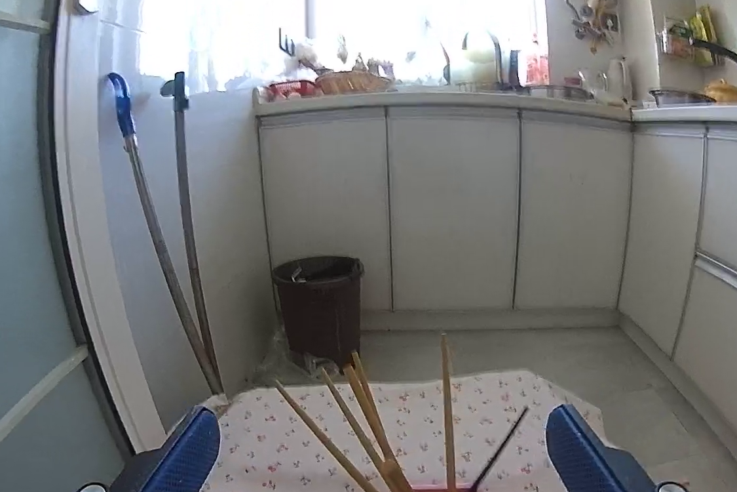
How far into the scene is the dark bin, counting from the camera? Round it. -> 101 centimetres
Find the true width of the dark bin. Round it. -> 21 centimetres
